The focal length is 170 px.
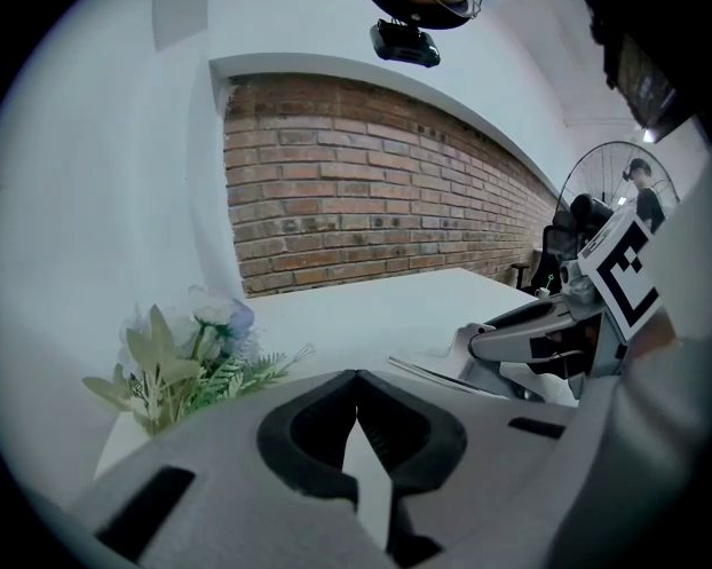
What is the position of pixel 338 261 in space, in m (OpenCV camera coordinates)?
(-0.065, -0.085, 0.630)

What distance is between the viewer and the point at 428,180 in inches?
25.83

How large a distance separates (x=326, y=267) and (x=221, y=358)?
51.3cm

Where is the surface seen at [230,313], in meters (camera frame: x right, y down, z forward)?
(-0.107, 0.024, 0.128)

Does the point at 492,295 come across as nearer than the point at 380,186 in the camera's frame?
Yes

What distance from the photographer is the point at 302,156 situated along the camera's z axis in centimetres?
46.8

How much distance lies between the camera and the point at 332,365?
20.2 cm

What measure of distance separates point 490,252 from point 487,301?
36.10 inches

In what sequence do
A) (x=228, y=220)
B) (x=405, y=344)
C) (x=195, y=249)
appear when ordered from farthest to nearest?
1. (x=228, y=220)
2. (x=195, y=249)
3. (x=405, y=344)

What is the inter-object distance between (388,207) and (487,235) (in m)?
0.75

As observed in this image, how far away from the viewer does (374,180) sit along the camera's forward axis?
1.899 ft

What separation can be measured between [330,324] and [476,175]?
1079 millimetres

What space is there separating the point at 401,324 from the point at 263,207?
519 mm

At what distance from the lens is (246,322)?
0.466 ft

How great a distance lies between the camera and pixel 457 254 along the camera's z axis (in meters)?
0.85

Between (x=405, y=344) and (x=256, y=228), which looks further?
(x=256, y=228)

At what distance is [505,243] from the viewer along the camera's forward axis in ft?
3.40

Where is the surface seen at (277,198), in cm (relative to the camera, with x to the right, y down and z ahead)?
(-24.7, -27.2, 48.7)

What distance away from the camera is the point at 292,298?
0.38 metres

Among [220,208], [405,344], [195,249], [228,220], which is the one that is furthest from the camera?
[228,220]

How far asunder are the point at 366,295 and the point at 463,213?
778mm

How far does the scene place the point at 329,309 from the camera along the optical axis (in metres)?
0.33

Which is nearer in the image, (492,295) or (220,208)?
(492,295)
